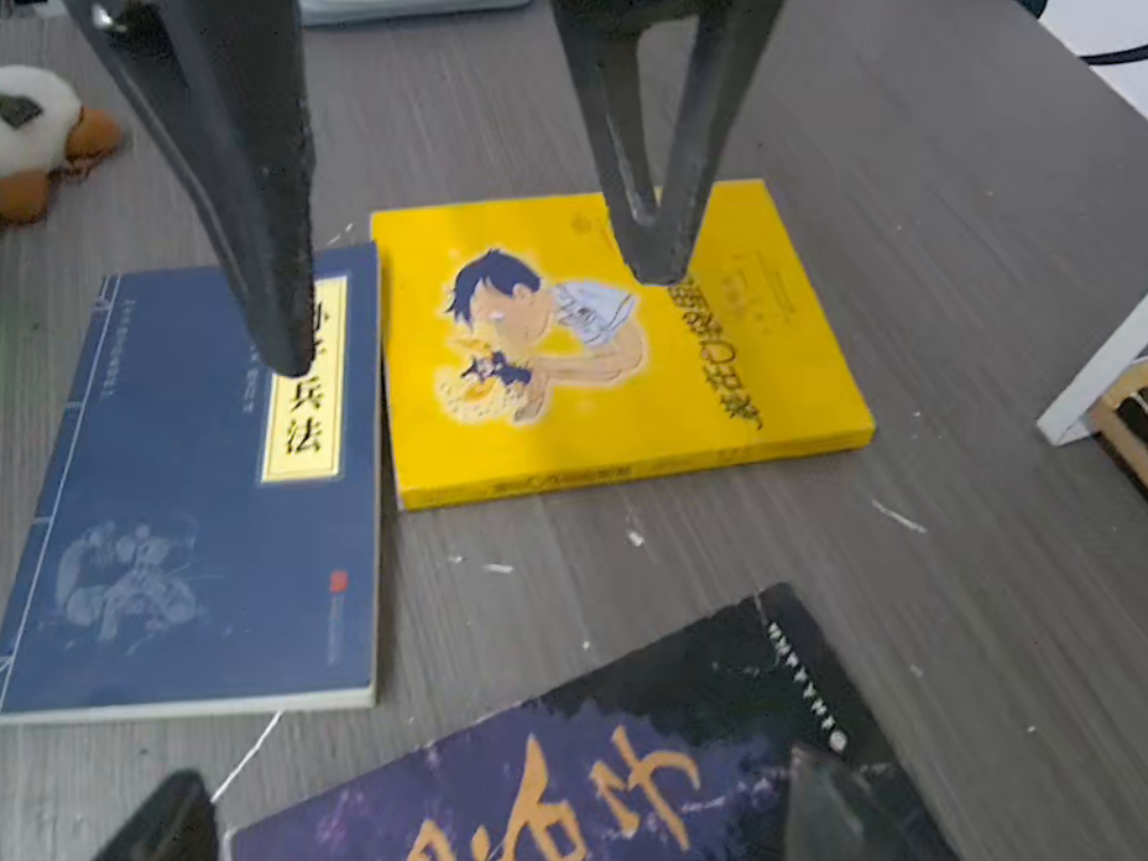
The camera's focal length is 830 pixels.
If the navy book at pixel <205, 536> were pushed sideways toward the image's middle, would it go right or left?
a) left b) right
b) right
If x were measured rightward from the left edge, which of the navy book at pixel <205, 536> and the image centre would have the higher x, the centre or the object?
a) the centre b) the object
a) the centre
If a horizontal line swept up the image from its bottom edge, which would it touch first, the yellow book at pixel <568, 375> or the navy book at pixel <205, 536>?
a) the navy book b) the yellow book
a) the navy book
